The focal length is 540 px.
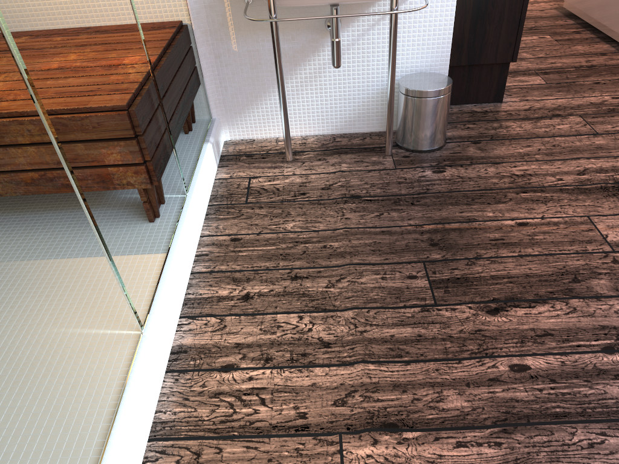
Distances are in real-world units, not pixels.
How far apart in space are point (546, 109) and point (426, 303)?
60.7 inches

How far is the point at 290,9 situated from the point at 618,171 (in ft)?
4.72

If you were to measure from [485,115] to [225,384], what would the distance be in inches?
74.1

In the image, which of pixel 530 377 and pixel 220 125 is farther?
pixel 220 125

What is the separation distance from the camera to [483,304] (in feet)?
5.08

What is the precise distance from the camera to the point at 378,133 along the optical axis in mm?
2490

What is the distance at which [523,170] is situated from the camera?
2.14 m

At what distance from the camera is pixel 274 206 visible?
6.67 feet

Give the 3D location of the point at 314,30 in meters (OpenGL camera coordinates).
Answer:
(0.02, 0.92, -2.21)

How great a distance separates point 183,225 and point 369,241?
24.4 inches

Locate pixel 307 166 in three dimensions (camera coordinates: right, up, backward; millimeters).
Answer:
(-6, 369, -2273)

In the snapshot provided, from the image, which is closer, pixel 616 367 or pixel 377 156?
pixel 616 367

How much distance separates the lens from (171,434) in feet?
4.21

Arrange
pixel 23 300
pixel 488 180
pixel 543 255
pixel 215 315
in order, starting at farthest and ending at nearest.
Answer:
pixel 488 180 → pixel 543 255 → pixel 215 315 → pixel 23 300

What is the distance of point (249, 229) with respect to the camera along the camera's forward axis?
1.92m

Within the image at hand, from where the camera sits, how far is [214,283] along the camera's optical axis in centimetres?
170

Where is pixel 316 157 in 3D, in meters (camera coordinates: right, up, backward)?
(0.03, 0.42, -2.33)

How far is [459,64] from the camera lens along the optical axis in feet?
8.36

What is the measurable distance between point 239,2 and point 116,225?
4.31ft

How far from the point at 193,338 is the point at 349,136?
53.0 inches

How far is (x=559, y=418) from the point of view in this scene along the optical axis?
1250 millimetres

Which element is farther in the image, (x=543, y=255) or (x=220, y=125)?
(x=220, y=125)

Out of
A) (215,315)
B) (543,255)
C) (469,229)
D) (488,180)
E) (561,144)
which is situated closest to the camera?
(215,315)
